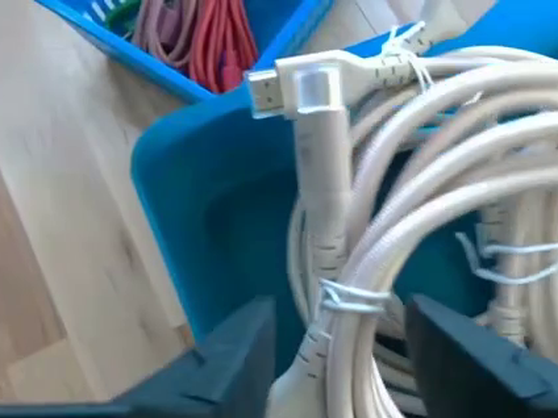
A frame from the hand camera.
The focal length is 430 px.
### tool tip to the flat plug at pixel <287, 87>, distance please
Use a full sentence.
Right now, the flat plug at pixel <287, 87> is 0.076 m from the gripper tips.

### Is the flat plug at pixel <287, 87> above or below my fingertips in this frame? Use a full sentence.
The flat plug at pixel <287, 87> appears above the fingertips in the frame.

